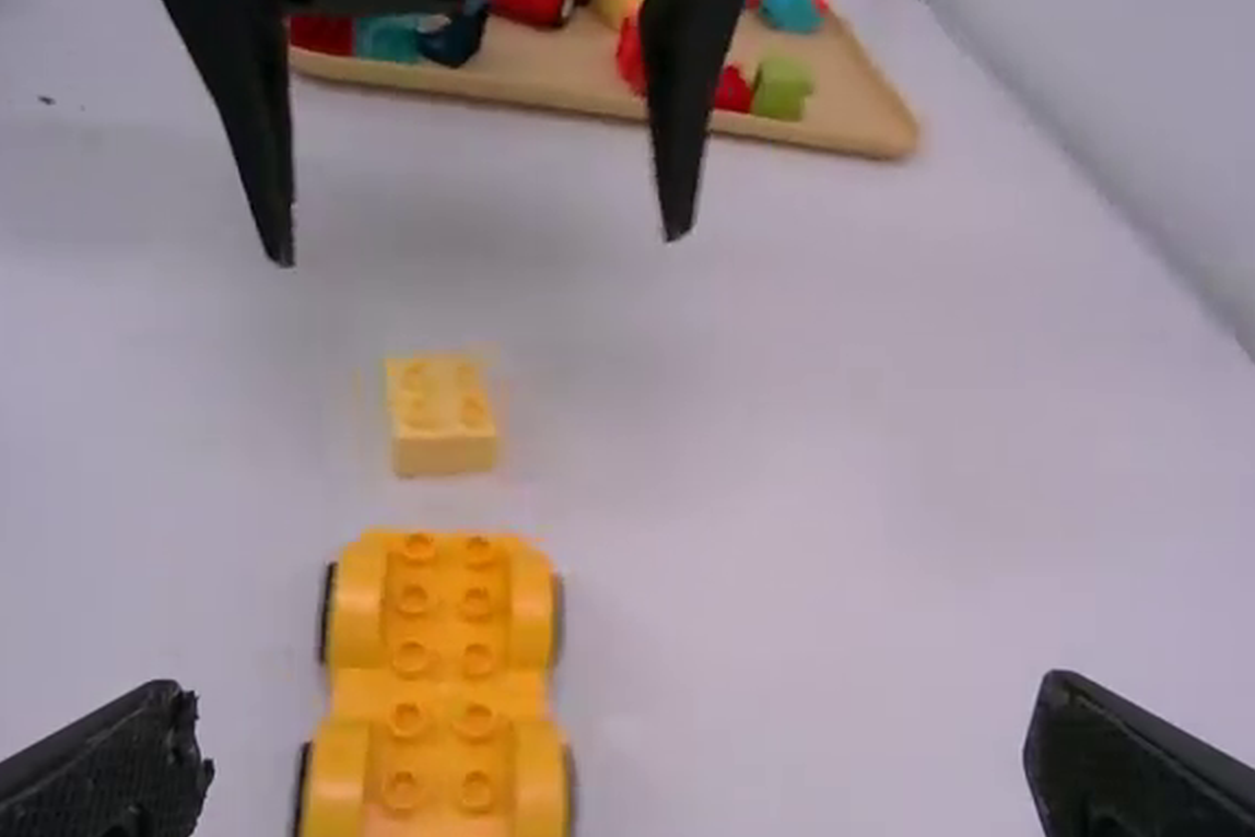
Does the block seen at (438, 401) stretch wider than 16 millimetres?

Yep.

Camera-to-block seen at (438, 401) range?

Around 269 millimetres.

